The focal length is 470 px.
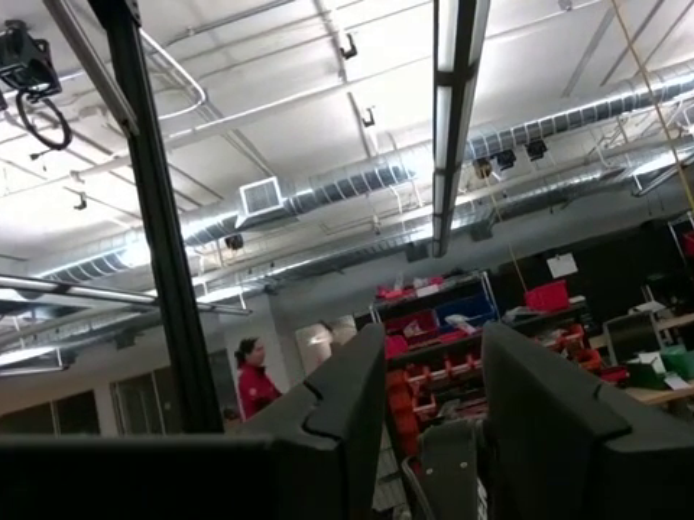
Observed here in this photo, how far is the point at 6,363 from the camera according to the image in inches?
204.65

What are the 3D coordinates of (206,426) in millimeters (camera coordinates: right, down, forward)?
(-168, 201, 573)

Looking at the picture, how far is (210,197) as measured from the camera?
4.150 metres

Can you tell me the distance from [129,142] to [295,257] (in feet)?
14.549

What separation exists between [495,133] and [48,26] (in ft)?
9.684

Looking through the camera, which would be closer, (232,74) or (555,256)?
(232,74)

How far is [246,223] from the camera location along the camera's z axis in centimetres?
386.6

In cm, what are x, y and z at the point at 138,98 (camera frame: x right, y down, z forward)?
(-28.1, -21.9, 65.3)

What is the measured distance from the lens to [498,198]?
4.751m

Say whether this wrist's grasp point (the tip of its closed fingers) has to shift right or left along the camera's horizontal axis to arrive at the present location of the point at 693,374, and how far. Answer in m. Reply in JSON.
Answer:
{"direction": "right", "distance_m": 1.480}

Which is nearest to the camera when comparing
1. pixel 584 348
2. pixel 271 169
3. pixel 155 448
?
pixel 155 448

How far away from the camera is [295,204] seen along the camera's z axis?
12.543 feet

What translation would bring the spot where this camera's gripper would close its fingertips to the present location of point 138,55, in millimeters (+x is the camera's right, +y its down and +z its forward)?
(-310, -305, 566)

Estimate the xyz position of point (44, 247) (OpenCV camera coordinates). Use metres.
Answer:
(-2.566, -0.104, 4.161)

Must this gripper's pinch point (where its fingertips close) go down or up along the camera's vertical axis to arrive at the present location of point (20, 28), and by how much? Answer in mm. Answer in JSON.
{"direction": "up", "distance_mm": 1050}

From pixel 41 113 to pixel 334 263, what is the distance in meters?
3.104

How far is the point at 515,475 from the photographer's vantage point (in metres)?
0.081

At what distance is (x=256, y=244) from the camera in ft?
16.328

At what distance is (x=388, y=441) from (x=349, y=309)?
2768mm

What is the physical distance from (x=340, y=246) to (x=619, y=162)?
300.2cm

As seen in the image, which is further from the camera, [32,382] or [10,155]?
[32,382]

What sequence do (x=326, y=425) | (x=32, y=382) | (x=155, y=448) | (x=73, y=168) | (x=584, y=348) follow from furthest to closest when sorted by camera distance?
1. (x=32, y=382)
2. (x=73, y=168)
3. (x=584, y=348)
4. (x=326, y=425)
5. (x=155, y=448)

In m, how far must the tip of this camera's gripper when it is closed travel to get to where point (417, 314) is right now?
3.824

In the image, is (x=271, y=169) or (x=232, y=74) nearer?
(x=232, y=74)

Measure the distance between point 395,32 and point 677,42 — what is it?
2500 millimetres

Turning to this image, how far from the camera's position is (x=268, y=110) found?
308.6cm

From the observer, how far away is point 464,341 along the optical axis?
2.164 m
